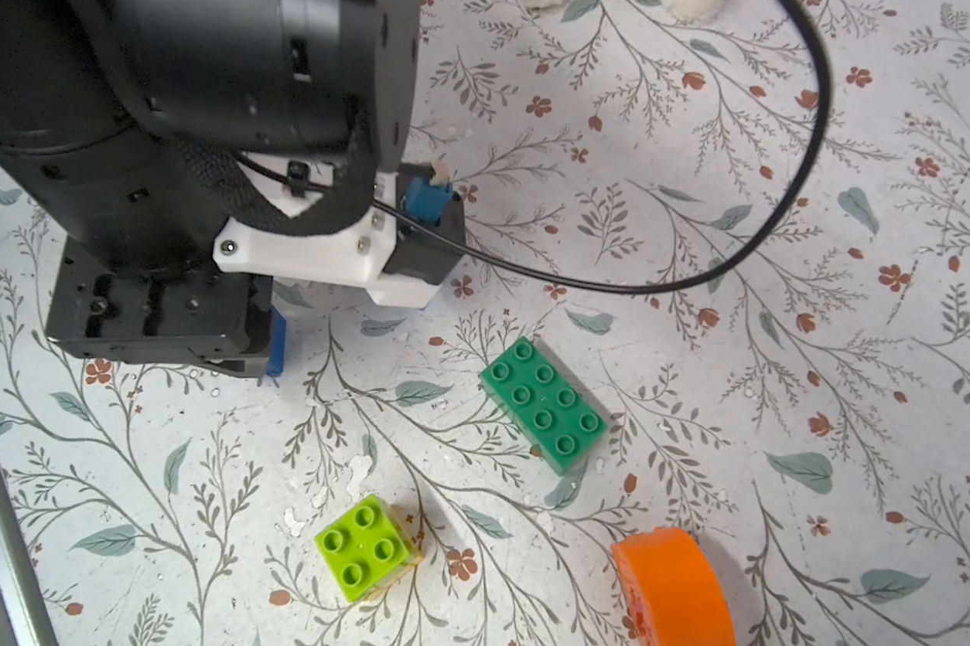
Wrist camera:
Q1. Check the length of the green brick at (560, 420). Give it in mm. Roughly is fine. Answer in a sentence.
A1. That's around 63 mm.

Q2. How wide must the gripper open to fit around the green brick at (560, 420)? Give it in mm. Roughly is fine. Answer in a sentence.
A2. It's about 33 mm across.

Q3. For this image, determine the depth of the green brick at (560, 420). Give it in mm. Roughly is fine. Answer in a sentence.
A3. The camera is 261 mm from the green brick at (560, 420).

